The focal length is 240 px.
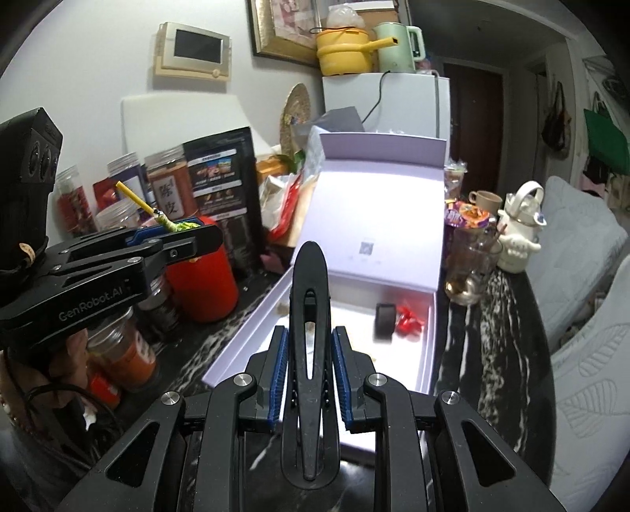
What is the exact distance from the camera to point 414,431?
5.2 cm

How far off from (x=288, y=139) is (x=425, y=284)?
0.504 meters

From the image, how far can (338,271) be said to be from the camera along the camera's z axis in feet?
1.147

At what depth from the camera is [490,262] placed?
0.911ft

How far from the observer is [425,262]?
31.3 cm

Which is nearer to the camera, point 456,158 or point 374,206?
point 374,206

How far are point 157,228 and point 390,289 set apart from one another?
28.8 cm

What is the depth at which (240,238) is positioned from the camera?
0.408 m

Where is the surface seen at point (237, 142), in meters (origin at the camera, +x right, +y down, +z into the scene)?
(-0.119, -0.206, 0.344)

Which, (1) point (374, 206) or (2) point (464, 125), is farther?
(2) point (464, 125)

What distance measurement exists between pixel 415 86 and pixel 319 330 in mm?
958

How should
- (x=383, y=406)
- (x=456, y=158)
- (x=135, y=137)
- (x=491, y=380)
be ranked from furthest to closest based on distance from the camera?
(x=456, y=158) > (x=135, y=137) > (x=491, y=380) > (x=383, y=406)

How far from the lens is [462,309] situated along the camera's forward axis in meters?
0.336

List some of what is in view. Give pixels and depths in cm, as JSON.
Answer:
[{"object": "small red wrapped sweet", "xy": [410, 321], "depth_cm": 30.7}, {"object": "open pale-lilac cardboard gift box", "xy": [244, 335], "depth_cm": 28.8}, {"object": "long black plastic clip", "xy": [310, 355], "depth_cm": 10.6}]

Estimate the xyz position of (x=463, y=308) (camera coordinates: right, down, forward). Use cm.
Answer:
(25.1, 6.5, 33.7)

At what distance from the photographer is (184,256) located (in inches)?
4.93

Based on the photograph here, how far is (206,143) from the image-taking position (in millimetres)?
335

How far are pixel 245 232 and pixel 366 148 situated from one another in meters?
0.260
